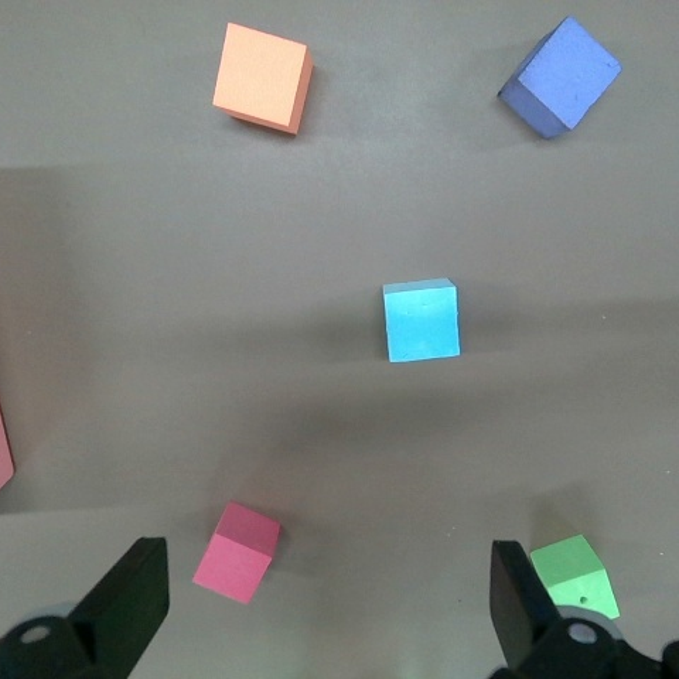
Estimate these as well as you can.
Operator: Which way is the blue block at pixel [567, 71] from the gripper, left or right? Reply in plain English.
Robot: The answer is right.
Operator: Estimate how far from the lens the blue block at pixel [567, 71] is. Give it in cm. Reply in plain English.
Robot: Roughly 41.6 cm.
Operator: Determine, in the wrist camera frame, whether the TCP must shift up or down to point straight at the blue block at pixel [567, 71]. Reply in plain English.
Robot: Up in the wrist-cam view.
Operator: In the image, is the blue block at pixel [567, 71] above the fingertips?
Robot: Yes.
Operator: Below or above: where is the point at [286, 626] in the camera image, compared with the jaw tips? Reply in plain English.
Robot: In the camera image, the point at [286, 626] is below the jaw tips.
